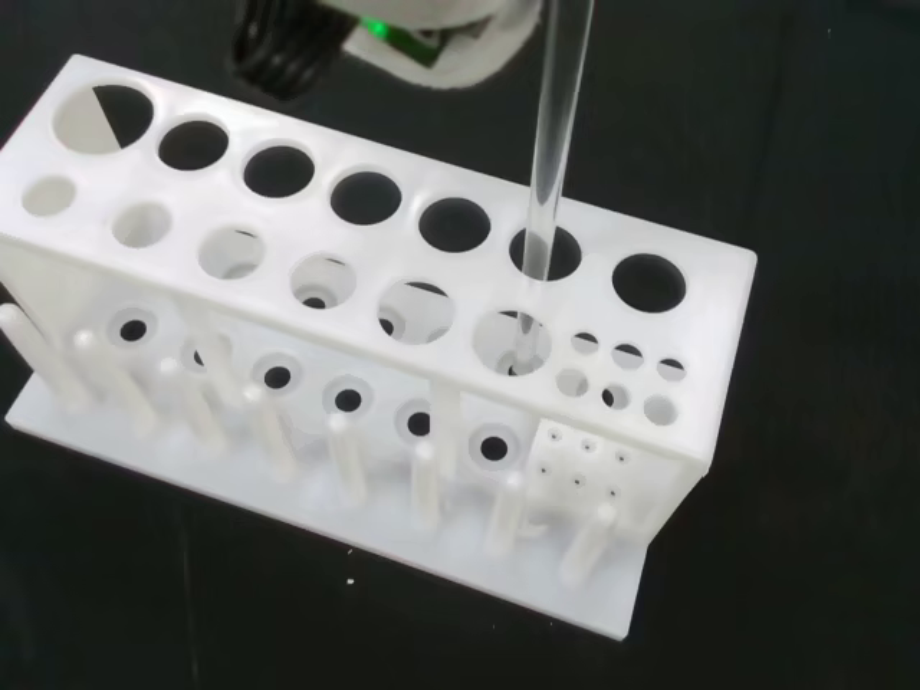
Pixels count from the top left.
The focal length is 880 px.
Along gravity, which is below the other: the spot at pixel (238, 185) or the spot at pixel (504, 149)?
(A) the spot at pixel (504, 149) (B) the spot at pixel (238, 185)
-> A
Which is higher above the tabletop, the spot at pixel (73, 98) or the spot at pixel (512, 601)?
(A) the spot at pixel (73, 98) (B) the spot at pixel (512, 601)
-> A
